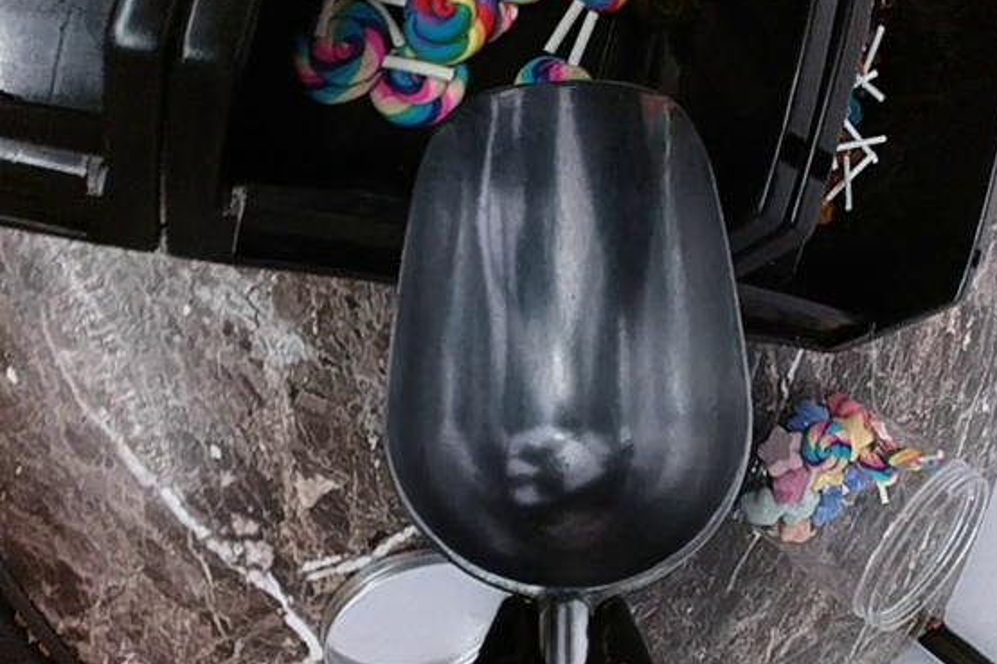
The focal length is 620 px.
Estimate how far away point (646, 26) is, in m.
0.17
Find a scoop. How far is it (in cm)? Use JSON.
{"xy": [569, 411], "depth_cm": 8.3}
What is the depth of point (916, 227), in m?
0.21
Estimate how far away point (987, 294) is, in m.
0.37
